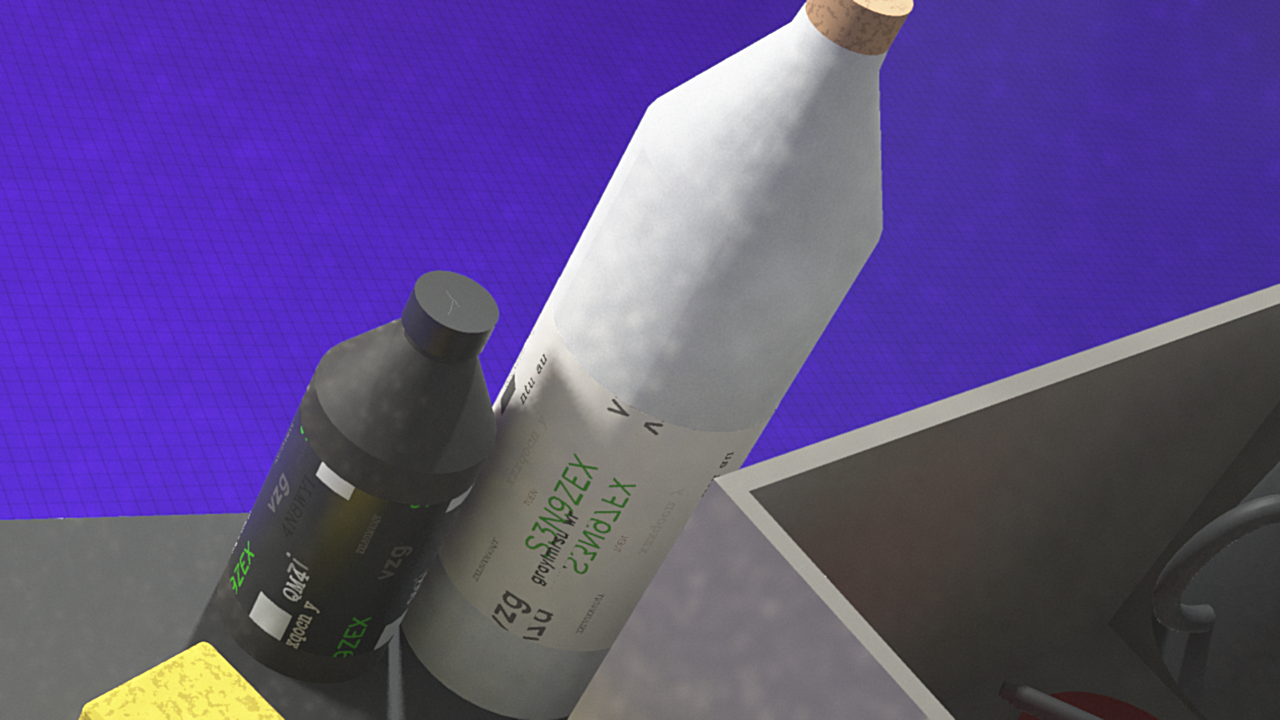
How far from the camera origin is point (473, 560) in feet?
3.02

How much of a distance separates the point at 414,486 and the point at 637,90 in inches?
66.93

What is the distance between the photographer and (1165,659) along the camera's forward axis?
94.2 cm

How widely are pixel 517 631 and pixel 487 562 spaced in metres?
0.03

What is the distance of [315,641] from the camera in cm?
90.9

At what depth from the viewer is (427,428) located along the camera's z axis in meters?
0.86

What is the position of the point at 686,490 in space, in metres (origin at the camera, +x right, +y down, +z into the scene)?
(0.016, 0.045, 0.886)

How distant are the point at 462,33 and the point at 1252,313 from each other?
161.3 cm

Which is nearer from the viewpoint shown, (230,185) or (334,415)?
(334,415)

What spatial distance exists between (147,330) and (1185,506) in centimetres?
108.8

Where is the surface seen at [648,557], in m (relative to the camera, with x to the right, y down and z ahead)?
(0.003, 0.070, 0.906)

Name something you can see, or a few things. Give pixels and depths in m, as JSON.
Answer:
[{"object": "bottle", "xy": [660, 355], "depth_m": 0.845}]

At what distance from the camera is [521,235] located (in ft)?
7.46

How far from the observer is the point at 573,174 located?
237.8 centimetres

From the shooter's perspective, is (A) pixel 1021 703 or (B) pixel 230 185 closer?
(A) pixel 1021 703

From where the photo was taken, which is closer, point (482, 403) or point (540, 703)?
point (482, 403)

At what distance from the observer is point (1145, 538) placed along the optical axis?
3.532 ft

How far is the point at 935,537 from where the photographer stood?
889 mm
